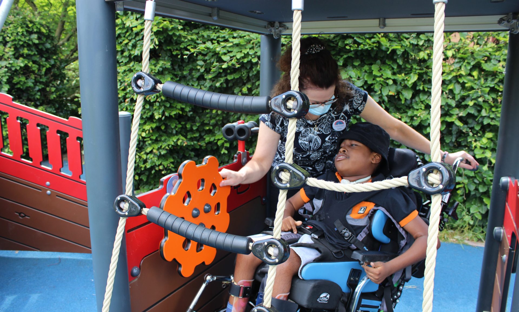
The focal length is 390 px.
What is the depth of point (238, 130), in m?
2.406
